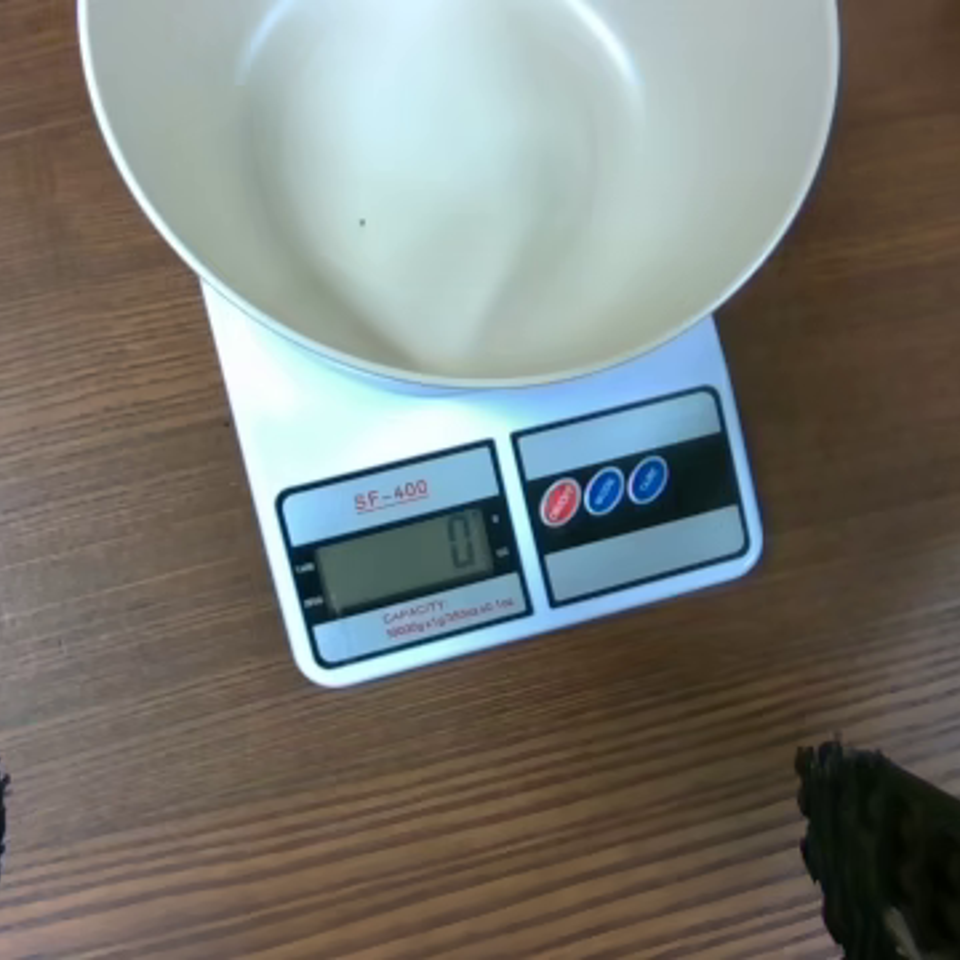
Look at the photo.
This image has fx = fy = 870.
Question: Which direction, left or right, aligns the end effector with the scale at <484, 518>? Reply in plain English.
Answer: Right.

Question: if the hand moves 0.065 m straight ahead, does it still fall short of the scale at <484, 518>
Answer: Yes.

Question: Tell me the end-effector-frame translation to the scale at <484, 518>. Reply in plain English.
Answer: Move 0.019 m right, 0.053 m down and 0.160 m forward.

